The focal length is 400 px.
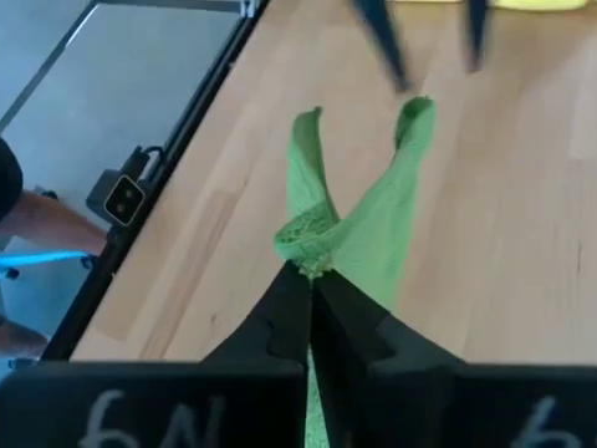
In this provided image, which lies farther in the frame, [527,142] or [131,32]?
[131,32]

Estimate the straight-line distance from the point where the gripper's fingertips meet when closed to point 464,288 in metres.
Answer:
0.275

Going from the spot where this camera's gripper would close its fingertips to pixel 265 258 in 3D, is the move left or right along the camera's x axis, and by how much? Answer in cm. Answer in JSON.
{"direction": "left", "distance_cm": 3.3}

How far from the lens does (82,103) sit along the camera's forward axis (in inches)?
73.17

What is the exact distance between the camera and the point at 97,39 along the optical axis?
2.074 m

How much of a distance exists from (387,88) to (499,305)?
0.832 feet

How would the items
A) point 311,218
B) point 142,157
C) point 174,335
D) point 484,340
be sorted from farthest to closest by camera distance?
1. point 142,157
2. point 174,335
3. point 484,340
4. point 311,218

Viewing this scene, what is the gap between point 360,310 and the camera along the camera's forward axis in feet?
0.265

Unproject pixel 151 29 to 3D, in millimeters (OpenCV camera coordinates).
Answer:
(-763, -1008, 2005)

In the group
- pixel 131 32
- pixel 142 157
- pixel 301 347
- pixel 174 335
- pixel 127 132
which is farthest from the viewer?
pixel 131 32

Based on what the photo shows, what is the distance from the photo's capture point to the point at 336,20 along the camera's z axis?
1.705 ft

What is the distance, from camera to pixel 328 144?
43.5 centimetres

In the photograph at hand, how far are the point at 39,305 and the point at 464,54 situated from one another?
146.2 cm

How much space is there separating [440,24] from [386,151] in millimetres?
189

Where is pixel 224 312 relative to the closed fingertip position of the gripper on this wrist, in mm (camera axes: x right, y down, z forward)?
(-70, 65, 260)

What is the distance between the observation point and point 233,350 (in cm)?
6.2

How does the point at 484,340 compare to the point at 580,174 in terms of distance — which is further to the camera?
the point at 580,174

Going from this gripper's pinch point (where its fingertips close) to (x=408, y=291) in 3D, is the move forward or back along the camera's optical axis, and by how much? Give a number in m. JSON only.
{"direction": "forward", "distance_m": 0.242}

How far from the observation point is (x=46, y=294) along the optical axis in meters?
1.330

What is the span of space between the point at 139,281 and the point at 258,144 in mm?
196

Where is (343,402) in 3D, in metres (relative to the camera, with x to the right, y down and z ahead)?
(0.008, 0.031, 0.071)

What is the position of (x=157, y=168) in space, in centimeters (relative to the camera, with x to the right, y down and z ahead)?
(-16.5, -6.5, 45.5)

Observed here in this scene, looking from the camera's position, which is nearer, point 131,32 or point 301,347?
point 301,347

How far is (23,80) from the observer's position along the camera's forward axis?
2.049 m

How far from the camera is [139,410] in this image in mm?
33

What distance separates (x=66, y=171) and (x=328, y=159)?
1646 mm

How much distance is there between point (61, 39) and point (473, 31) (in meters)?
2.618
